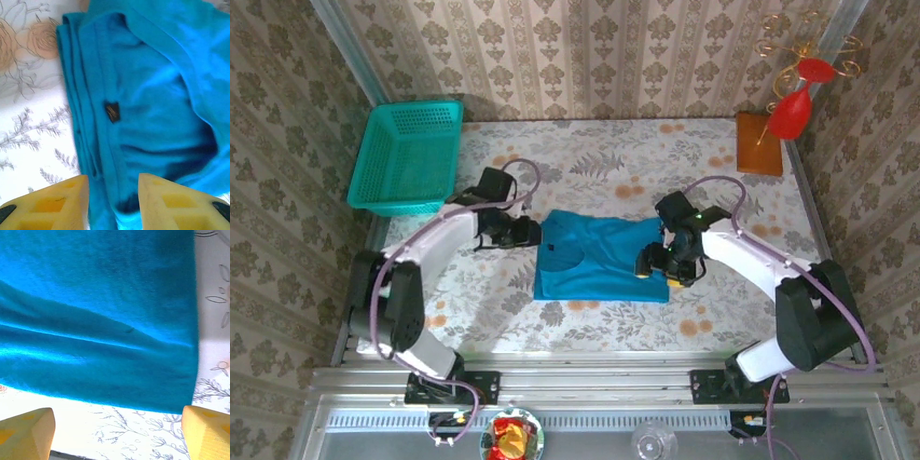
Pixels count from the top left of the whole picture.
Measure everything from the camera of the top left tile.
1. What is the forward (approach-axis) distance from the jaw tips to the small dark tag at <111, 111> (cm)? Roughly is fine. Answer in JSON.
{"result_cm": 7}
